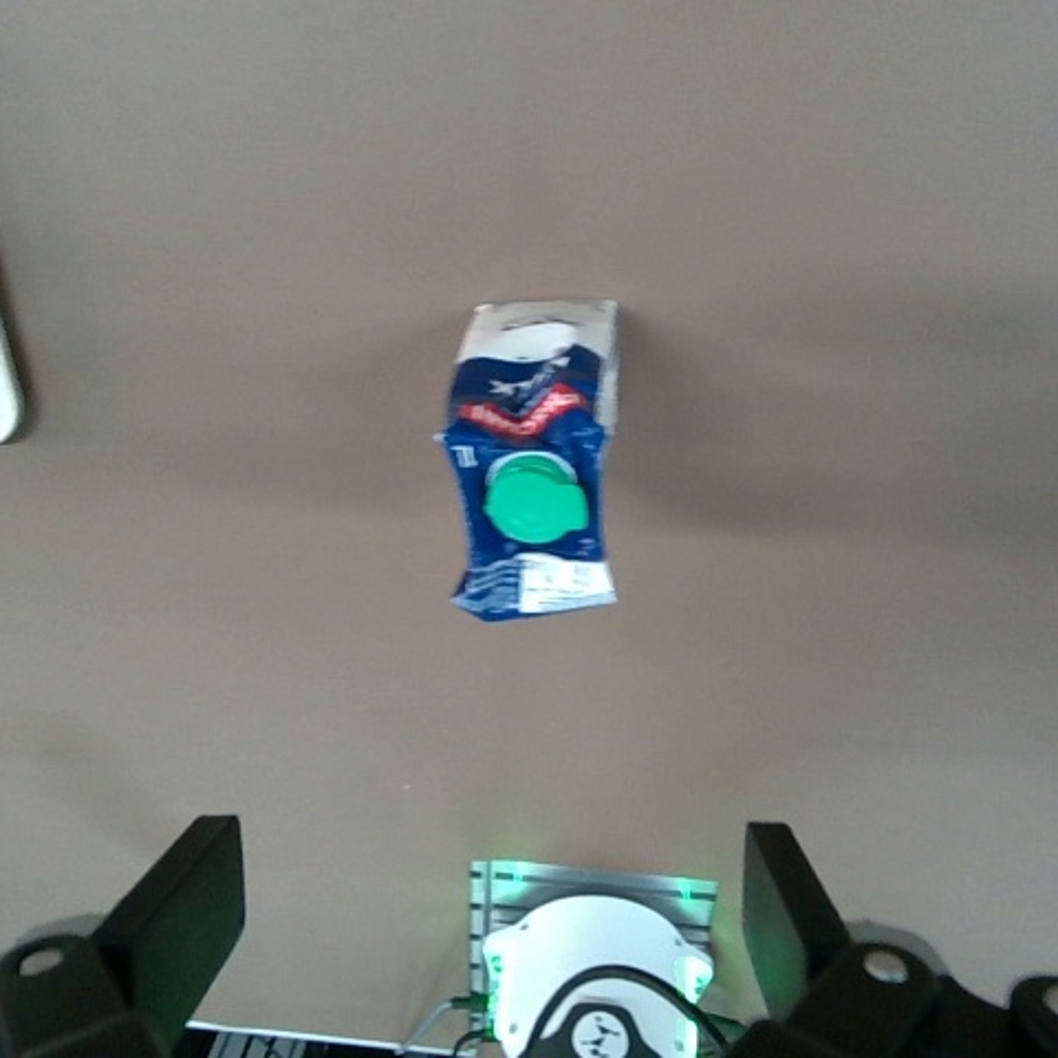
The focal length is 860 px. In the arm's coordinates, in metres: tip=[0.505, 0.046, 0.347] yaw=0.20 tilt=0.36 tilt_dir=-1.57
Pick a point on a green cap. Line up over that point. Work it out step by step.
Green cap: at (536, 501)
Where the gripper would land: (554, 506)
Offset right in the picture ≈ -0.006 m
Offset up in the picture ≈ 0.001 m
Picture right, in the arm's axes = (cos(yaw), sin(yaw)) = (cos(0.20), sin(0.20)) = (0.980, 0.199)
Picture up, in the arm's axes = (-sin(yaw), cos(yaw)) = (-0.199, 0.980)
Move = offset right × picture right + offset up × picture up = -0.006 × (0.980, 0.199) + 0.001 × (-0.199, 0.980) = (-0.006, 0.000) m
Goal = tip + move = (0.505, 0.046) + (-0.006, 0.000) = (0.499, 0.046) m
Length of the move = √((-0.006)² + 0.000²) = 0.006 m
Lined up before moving (within 0.02 m)? 0.006 < 0.02, so yes
